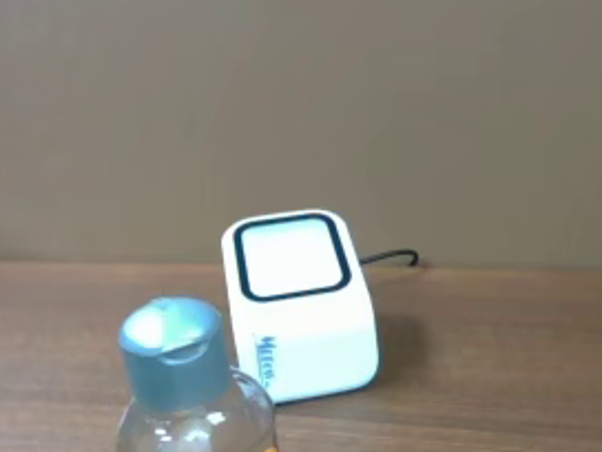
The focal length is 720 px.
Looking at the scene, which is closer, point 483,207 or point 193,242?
point 483,207

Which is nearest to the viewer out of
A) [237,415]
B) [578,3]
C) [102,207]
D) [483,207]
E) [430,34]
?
[237,415]

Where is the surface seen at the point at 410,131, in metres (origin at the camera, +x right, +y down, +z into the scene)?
(0.092, -0.077, 0.597)

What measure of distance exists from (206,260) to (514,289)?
0.970 ft

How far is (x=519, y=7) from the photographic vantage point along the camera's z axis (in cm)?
53.6

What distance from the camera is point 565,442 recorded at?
1.265ft

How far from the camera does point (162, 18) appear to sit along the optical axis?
627mm

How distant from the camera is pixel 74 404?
0.493 metres

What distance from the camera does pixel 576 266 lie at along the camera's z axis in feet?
1.952

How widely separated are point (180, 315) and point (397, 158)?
1.347 ft

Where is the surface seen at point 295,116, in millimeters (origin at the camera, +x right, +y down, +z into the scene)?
(-2, -91, 623)

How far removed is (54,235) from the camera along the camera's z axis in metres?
0.746

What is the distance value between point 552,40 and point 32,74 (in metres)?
0.452

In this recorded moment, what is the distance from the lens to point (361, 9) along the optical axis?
1.880 ft

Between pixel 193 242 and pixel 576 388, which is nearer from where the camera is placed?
pixel 576 388

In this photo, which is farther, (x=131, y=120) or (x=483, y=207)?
(x=131, y=120)

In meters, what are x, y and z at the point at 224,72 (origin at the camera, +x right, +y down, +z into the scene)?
(-0.061, -0.128, 0.627)

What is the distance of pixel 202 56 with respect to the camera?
2.062 feet

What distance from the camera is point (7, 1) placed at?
2.180 ft

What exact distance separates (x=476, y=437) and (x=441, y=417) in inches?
1.10

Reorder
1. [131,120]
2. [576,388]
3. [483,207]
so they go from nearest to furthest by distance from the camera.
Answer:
[576,388] < [483,207] < [131,120]

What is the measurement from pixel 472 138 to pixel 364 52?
4.37 inches

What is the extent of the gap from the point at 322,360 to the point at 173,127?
0.297 meters
